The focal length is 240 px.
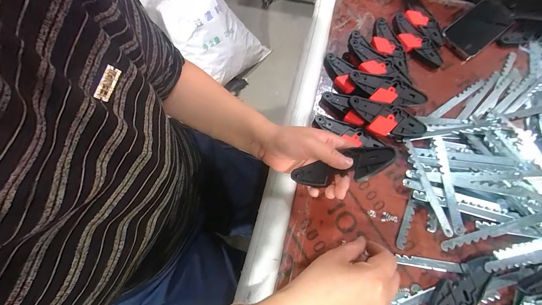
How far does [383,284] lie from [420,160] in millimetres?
218

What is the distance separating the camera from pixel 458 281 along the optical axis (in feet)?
1.040

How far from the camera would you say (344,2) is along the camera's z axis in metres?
0.475

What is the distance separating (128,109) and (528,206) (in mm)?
508

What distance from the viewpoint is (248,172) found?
0.507 meters

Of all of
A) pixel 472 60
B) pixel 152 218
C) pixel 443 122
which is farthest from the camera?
pixel 472 60

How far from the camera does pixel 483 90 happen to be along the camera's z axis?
41.7cm

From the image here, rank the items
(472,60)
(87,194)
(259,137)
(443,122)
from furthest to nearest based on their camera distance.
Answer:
(472,60)
(443,122)
(259,137)
(87,194)

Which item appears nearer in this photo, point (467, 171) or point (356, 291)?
point (356, 291)

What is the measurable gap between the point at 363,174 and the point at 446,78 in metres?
0.296

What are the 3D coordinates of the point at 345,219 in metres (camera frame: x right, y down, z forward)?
(0.108, 0.096, 0.348)

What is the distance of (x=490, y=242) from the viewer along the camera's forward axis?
340 mm

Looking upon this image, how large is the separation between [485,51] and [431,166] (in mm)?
264

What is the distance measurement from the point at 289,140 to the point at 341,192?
0.087 meters

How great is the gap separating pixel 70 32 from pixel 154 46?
95 mm

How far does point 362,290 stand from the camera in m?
0.227

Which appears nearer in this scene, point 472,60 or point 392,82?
point 392,82

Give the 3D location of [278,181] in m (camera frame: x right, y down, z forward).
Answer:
(0.011, 0.043, 0.351)

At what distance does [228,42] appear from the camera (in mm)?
1048

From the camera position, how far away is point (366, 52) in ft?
1.341

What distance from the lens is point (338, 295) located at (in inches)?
8.91

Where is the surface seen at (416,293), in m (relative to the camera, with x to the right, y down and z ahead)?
(0.193, 0.187, 0.318)
